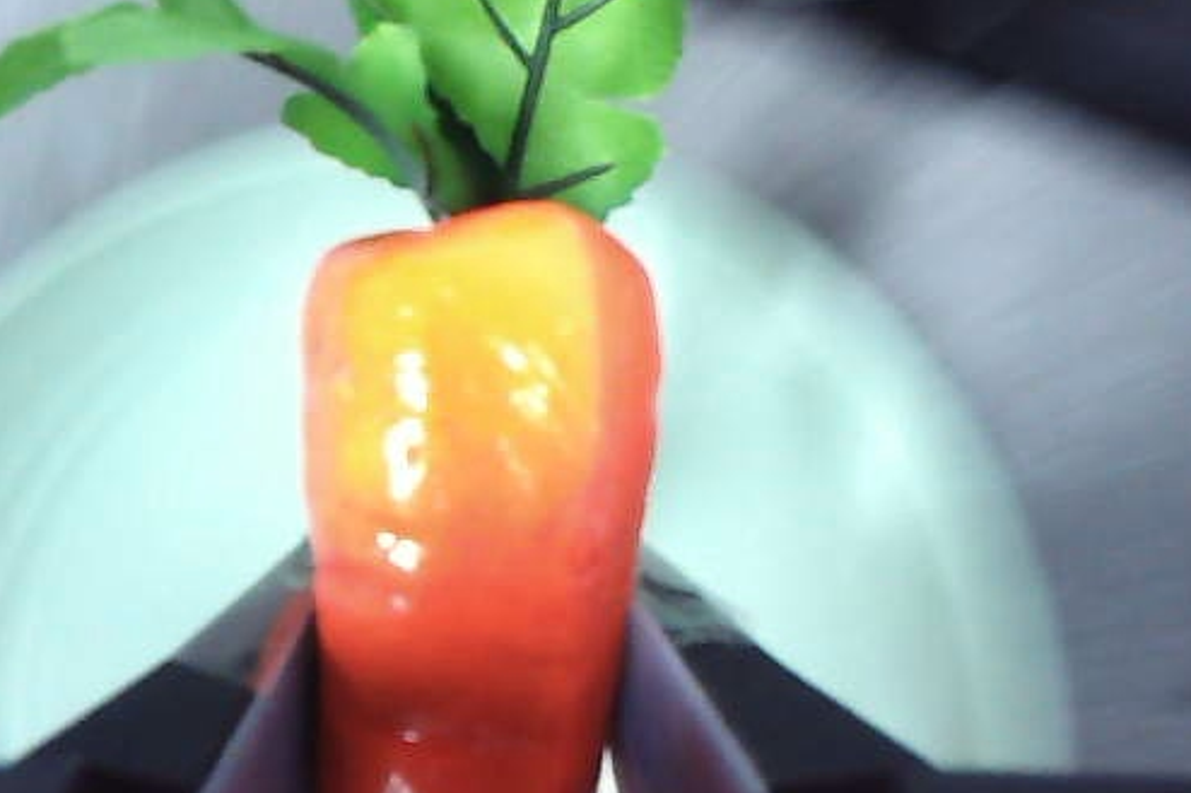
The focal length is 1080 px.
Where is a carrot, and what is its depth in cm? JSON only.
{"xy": [480, 343], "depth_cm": 9.6}
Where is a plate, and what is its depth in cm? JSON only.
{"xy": [78, 480], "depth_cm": 22.6}
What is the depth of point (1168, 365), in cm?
20.2
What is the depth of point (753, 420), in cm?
20.9
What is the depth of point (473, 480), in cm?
9.6
